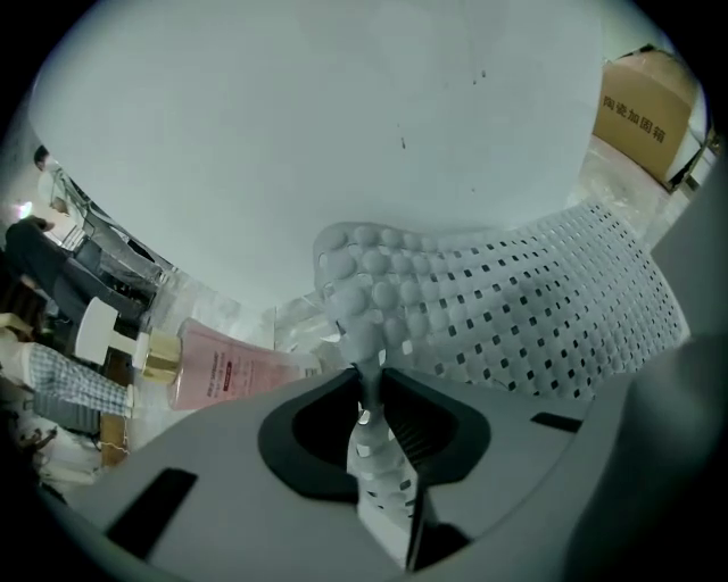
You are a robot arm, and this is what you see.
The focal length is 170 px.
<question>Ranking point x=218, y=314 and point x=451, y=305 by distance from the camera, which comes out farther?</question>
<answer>Point x=218, y=314.</answer>
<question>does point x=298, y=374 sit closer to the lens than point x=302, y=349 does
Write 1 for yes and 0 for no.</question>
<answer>1</answer>
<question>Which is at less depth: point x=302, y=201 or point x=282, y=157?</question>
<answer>Point x=282, y=157.</answer>
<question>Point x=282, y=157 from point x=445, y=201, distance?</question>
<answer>18.3 cm.</answer>
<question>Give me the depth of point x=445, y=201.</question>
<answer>18.8 cm.</answer>
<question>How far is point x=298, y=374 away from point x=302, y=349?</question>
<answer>7.8 cm.</answer>
